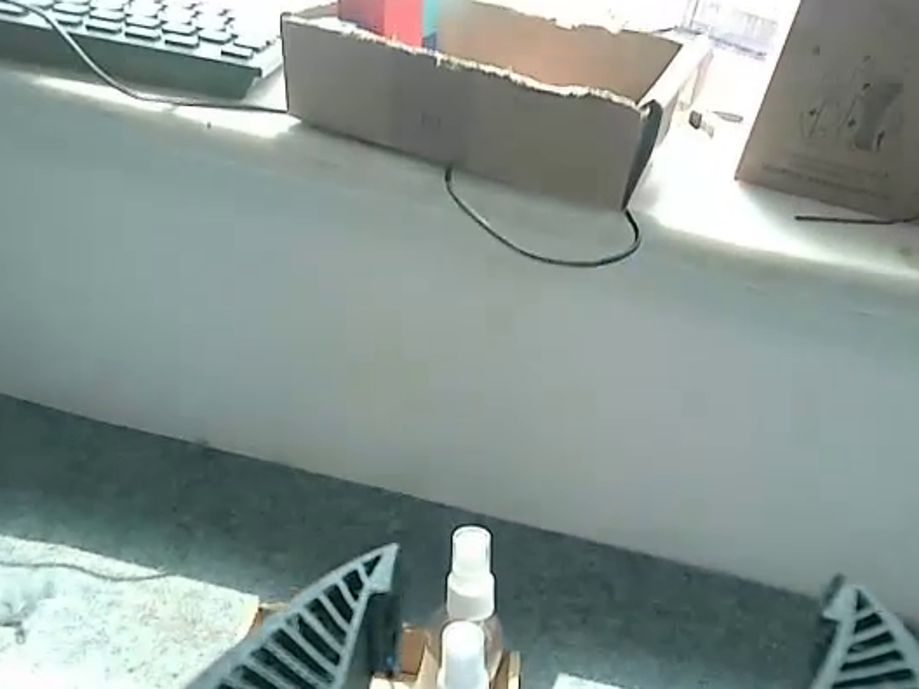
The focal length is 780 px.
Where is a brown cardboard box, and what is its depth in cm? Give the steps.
Position in the image: (552, 108)
Edge pixels: (284, 59), (667, 126)
Apparent span = √((667 - 284)² + (126 - 59)²) = 389 px
Physical span ≈ 18.2 cm
Distance = focal length × physical span / apparent span = 780 × 18.2 / 389 = 36.5 cm
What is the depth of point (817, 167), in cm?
40.9
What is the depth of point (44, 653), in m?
0.442
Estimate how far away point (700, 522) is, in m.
0.537
